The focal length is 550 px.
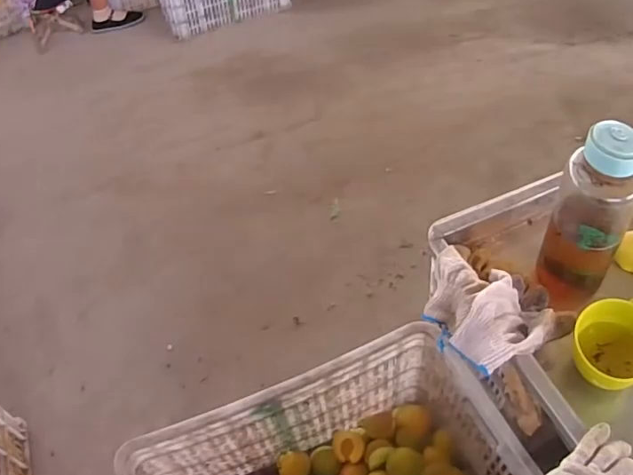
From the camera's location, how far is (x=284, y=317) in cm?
117.9

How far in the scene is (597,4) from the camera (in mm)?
2052

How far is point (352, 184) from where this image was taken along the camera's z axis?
56.19 inches

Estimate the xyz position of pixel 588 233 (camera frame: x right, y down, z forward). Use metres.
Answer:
(0.310, -0.002, 0.570)

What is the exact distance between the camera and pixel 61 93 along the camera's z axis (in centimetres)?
193.5

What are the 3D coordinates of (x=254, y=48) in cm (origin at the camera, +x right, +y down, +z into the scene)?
(-24.5, -71.7, 198.3)

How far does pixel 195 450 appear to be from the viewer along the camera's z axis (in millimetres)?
787

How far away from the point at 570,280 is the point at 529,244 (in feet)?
0.447

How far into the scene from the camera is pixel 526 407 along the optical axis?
0.628 metres

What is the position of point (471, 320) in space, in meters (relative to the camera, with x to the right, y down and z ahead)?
(0.173, 0.095, 0.592)

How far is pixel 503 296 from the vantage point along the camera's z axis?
0.609 m

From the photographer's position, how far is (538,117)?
5.045 feet

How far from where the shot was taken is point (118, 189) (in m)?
1.479
